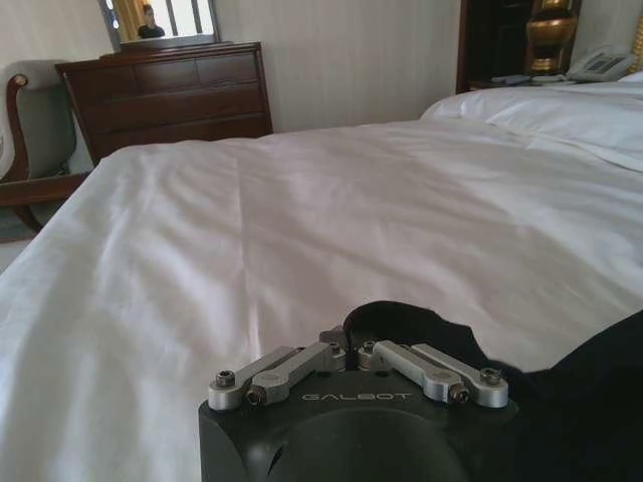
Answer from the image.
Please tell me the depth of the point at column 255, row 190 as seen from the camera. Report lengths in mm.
717

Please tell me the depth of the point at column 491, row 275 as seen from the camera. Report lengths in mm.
424

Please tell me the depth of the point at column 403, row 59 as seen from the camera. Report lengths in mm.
3049

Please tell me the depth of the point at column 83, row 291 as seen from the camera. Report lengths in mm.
478

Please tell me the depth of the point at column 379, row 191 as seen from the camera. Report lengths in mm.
667

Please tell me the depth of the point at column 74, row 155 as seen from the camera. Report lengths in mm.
2724

